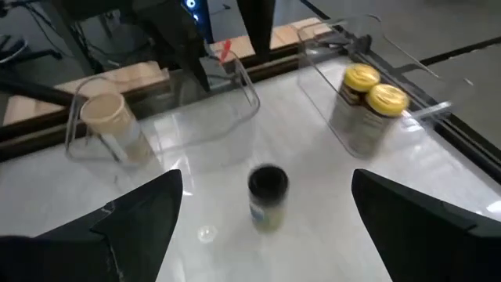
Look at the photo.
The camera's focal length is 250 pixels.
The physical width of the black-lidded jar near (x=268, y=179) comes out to 3.8 centimeters.
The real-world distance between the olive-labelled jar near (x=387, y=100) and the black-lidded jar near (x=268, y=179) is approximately 19.4 centimeters.
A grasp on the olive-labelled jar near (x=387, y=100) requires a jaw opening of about 4.5 centimeters.
